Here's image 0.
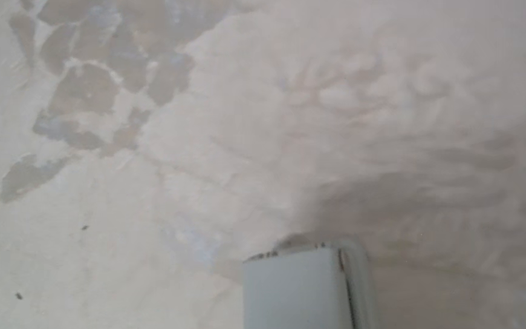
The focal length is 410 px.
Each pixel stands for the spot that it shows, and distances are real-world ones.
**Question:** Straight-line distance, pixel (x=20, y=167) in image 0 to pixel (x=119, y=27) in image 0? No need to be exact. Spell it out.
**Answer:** Six centimetres.

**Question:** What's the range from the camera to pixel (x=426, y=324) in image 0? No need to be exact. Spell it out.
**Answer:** Eleven centimetres.

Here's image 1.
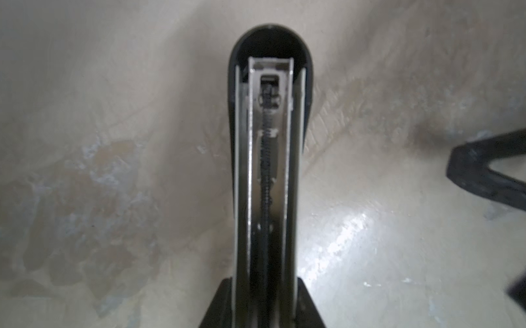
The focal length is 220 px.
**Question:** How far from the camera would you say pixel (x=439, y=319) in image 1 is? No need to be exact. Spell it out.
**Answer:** Fourteen centimetres.

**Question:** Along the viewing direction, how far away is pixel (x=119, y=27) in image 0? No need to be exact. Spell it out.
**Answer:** Seventeen centimetres.

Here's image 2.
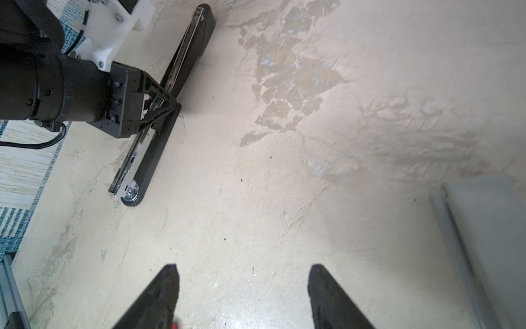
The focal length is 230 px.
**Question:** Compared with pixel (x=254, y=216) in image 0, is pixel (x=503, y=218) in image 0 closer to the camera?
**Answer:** Yep.

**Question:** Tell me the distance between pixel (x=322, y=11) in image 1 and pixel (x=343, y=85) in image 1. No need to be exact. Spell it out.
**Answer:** Four centimetres.

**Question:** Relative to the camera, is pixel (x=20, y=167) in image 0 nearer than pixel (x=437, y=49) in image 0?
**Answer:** Nope.

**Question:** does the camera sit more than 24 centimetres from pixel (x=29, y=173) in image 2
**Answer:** Yep.

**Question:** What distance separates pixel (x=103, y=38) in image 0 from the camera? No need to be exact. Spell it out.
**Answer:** Seventeen centimetres.

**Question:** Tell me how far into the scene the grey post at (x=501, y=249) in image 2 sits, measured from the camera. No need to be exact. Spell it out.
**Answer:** Fourteen centimetres.

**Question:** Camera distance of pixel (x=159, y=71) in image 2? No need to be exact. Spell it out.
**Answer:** Thirty-eight centimetres.

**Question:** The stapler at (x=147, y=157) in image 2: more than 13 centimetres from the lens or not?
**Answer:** Yep.

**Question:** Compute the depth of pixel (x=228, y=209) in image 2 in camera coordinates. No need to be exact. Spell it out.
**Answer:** Twenty-three centimetres.

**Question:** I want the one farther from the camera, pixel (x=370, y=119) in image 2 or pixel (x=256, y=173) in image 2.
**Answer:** Pixel (x=256, y=173) in image 2.

